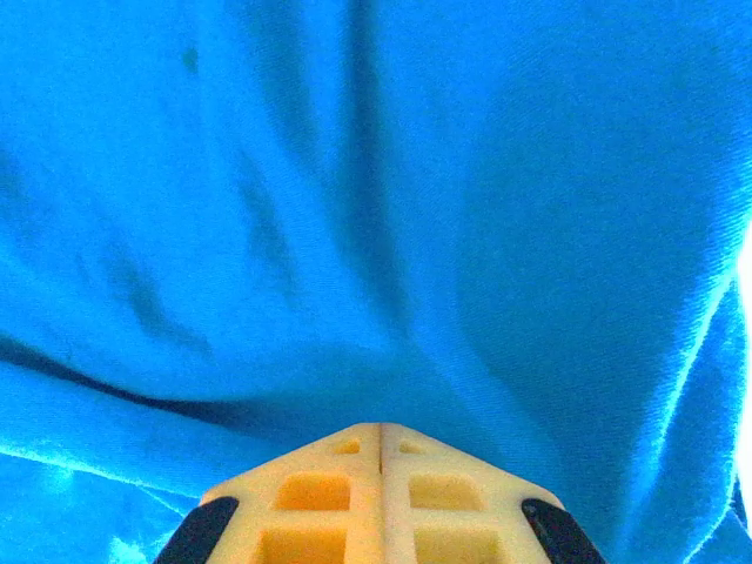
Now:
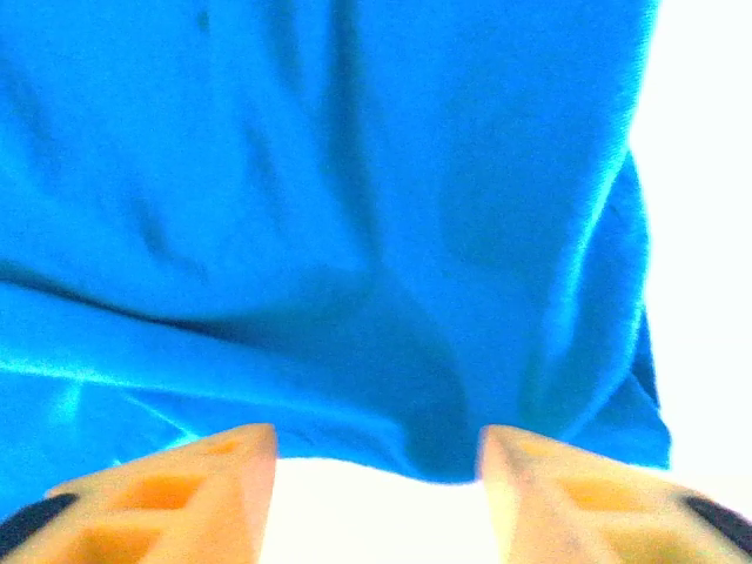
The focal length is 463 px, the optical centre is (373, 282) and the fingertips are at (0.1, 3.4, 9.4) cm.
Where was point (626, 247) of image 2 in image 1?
[723, 356]
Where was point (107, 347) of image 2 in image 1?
[100, 432]
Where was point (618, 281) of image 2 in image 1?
[714, 400]
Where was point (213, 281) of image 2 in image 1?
[217, 356]
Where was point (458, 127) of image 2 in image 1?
[511, 207]
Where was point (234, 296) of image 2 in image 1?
[243, 374]
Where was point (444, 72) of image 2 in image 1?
[491, 140]
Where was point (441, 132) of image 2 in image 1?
[488, 210]
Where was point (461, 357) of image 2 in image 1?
[515, 458]
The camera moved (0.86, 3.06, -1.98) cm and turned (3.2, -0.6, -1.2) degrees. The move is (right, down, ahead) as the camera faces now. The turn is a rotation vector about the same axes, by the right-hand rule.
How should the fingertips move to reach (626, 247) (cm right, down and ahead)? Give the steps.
In image 1: (723, 356)
Lens distortion: small
Without the rotation = (723, 356) rotated by (-3.2, 0.6, 1.2) degrees = (733, 391)
Parallax in y = 391 - 247 = 144 px
Pixels from centre = 391 - 282 = 109 px
Depth = (focal length · move down - pixels from centre · move ahead) / parallax = (463 · 3.06 - 109 · (-1.98)) / 144 = (1416.78 - (-215.82)) / 144 = 1632.6 / 144 = 11.3 cm
Right of the camera = (x - centre x) · depth / focal length = (626 - 373) · 11.3 / 463 = 6.2 cm
Down from the camera = (y - centre y) · depth / focal length = (247 - 282) · 11.3 / 463 = -0.9 cm
From the fingertips = (right, down, depth) - fingertips = (6.2, -0.9, 11.3) - (0.1, 3.4, 9.4) = (6.1, -4.3, 1.9) cm
Between the fingers? no
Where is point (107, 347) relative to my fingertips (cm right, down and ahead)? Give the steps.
In image 1: (100, 432)
Lens distortion: small
Without the rotation = (100, 432) rotated by (-3.2, 0.6, 1.2) degrees = (98, 454)
Parallax in y = 454 - 347 = 107 px
Pixels from centre = 454 - 282 = 172 px
Depth = (focal length · move down - pixels from centre · move ahead) / parallax = (463 · 3.06 - 172 · (-1.98)) / 107 = (1416.78 - (-340.56)) / 107 = 1757.34 / 107 = 16.4 cm
Right of the camera = (x - centre x) · depth / focal length = (107 - 373) · 16.4 / 463 = -9.4 cm
Down from the camera = (y - centre y) · depth / focal length = (347 - 282) · 16.4 / 463 = 2.3 cm
From the fingertips = (right, down, depth) - fingertips = (-9.4, 2.3, 16.4) - (0.1, 3.4, 9.4) = (-9.5, -1.1, 7.0) cm
Between the fingers? no
